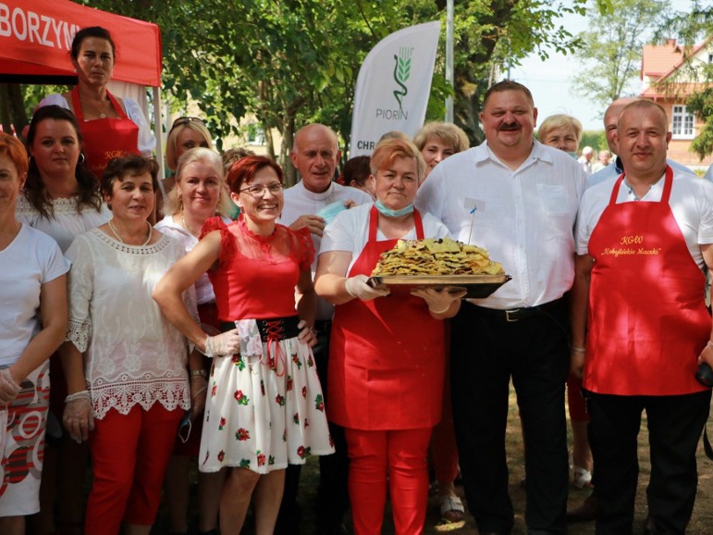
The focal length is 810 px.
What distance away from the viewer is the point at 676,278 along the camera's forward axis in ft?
11.9

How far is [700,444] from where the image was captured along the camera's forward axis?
601cm

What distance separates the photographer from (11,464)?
3.31m

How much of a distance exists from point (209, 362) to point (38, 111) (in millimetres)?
1459

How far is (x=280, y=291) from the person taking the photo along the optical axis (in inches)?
144

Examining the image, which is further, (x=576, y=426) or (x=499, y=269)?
(x=576, y=426)

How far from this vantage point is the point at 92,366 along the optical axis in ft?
11.4

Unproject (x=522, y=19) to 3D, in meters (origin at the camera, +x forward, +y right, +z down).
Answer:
(15.00, 3.07, -4.59)

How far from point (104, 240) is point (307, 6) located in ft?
19.7

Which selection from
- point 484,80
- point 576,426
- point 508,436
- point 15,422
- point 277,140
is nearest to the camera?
point 15,422

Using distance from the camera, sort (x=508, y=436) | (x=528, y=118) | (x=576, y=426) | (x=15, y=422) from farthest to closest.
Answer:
(x=508, y=436) > (x=576, y=426) > (x=528, y=118) > (x=15, y=422)

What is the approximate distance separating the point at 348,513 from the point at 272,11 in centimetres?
988

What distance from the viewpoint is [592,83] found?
45323 mm

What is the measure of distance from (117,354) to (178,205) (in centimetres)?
94

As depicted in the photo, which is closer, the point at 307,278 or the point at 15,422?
the point at 15,422

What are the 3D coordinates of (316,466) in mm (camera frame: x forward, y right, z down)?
(5501, -270, 1355)

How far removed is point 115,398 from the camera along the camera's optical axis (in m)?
3.46

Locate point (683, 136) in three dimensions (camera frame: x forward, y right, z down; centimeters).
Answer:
(4905, 1989, -795)

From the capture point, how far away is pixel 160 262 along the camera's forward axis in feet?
11.8

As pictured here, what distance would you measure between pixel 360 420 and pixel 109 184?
1.54m

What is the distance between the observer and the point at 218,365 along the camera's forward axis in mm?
3571

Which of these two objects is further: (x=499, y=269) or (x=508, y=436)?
(x=508, y=436)

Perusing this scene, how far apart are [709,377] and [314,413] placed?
5.83 feet
